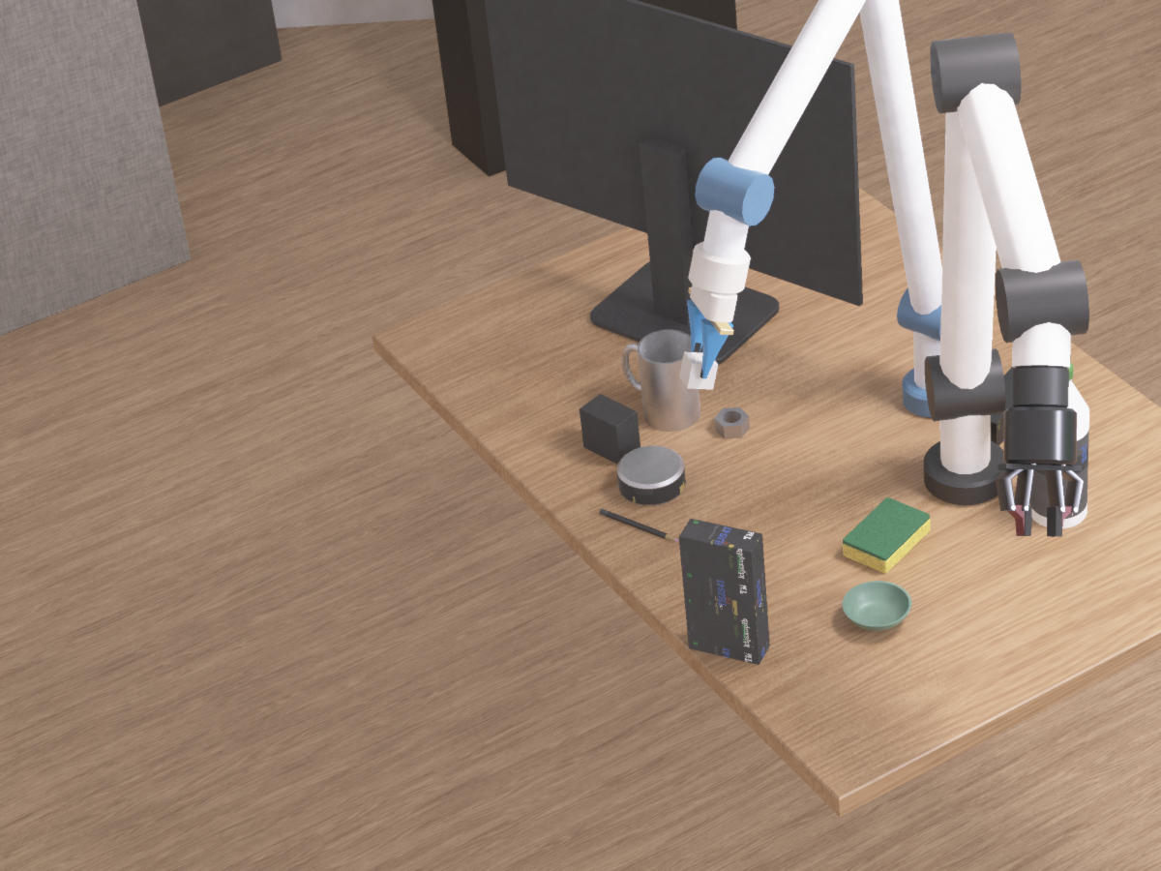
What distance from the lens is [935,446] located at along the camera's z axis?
3580mm

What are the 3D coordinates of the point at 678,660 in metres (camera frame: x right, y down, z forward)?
(0.160, 0.366, 4.679)

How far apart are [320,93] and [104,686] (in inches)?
73.10

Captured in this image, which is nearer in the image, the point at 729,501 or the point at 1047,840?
the point at 729,501

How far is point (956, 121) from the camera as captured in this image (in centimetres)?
313.9

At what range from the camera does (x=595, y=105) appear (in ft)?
12.415

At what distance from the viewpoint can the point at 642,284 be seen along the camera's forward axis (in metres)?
3.957

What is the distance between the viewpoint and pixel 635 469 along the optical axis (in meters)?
3.598

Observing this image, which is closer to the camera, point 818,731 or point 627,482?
point 818,731

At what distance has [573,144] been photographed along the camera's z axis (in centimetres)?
385.3

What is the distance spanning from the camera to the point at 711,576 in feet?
10.796

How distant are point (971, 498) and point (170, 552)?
1911 millimetres

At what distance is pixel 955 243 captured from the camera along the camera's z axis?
3.273m

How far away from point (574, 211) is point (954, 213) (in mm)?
2547

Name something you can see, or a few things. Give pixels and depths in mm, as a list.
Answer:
- sponge (886, 534): 3469 mm
- nut (731, 423): 3678 mm

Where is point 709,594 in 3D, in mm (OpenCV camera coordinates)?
(149, 183, 3310)

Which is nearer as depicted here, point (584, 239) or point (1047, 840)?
point (1047, 840)

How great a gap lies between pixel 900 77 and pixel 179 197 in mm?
2857
